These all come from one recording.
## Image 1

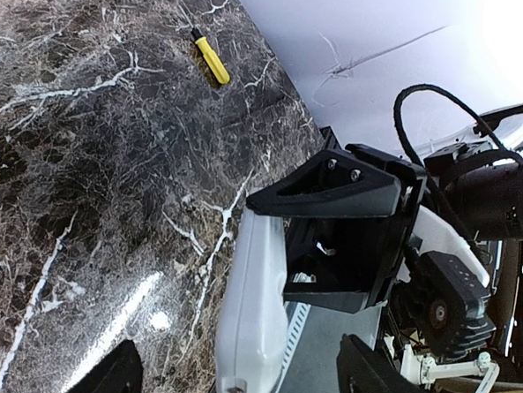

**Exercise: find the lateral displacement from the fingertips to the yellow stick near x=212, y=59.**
3.8cm left

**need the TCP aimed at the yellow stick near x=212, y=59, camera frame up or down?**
up

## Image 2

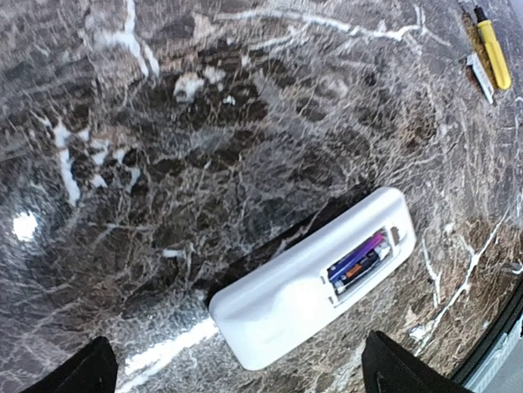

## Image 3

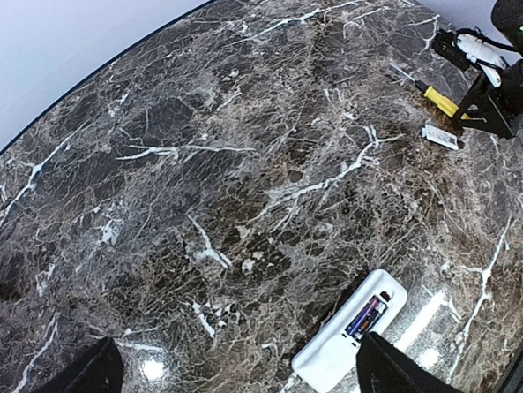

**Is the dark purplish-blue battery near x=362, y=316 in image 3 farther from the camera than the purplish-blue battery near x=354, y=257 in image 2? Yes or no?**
yes

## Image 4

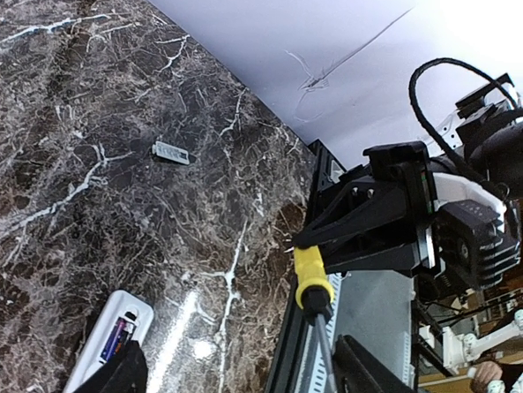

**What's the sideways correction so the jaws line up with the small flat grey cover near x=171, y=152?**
9.1cm left

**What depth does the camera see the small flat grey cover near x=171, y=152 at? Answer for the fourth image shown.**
41.5cm

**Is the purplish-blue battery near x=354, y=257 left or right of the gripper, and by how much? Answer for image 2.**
6.2cm right

